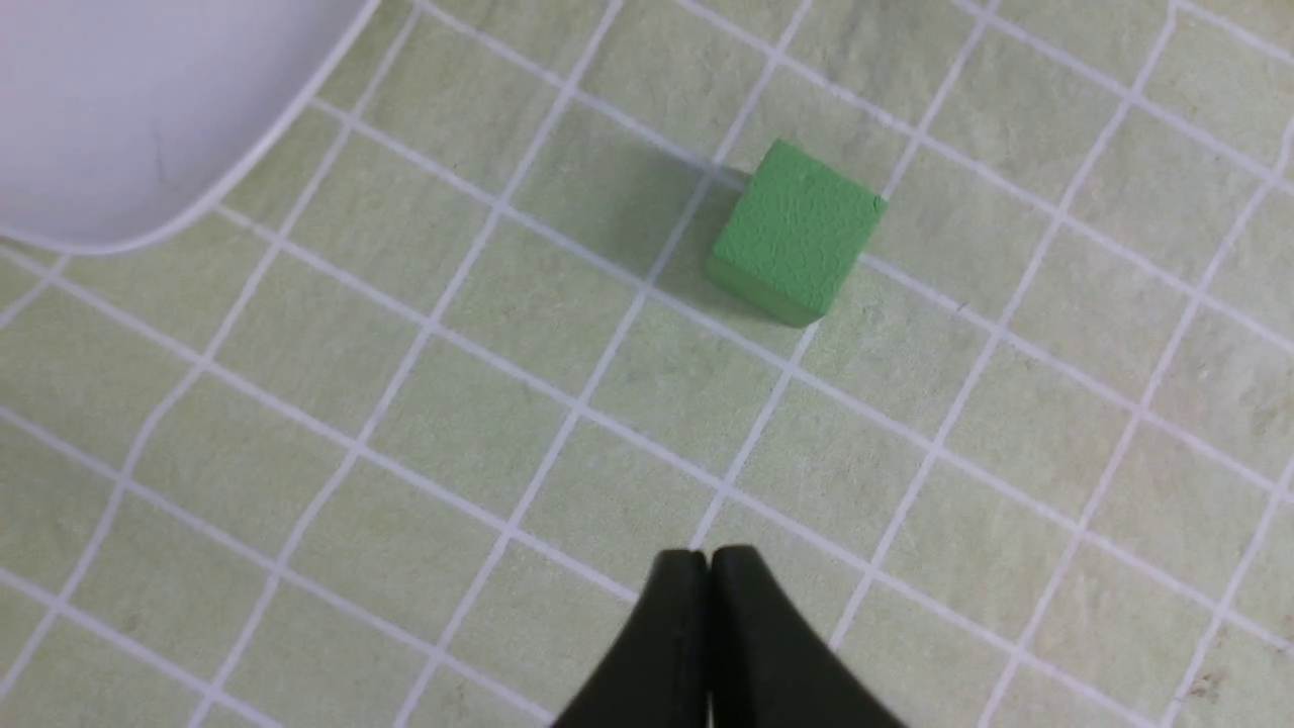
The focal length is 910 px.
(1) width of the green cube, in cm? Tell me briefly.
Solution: The true width of the green cube is 3.4 centimeters.
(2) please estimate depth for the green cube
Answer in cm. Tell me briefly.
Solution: The camera sees the green cube at a depth of 23.6 centimeters.
